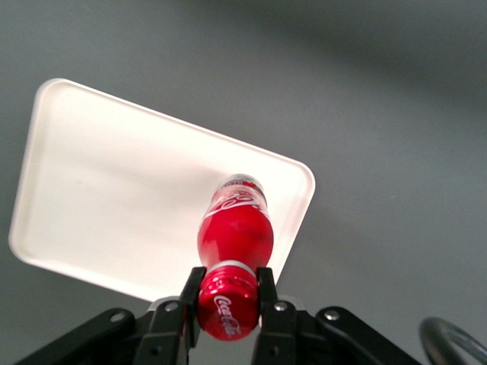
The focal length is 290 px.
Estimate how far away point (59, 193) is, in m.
0.391
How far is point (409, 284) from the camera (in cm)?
43.0
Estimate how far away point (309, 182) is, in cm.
39.5
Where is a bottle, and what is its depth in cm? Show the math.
Location: (236, 236)
Edges: (200, 257), (269, 257)
Apparent size = 269 - 200 = 69 px
Actual size: about 3.9 cm
Depth = focal length * actual size / apparent size = 290 * 3.9 / 69 = 16.4 cm
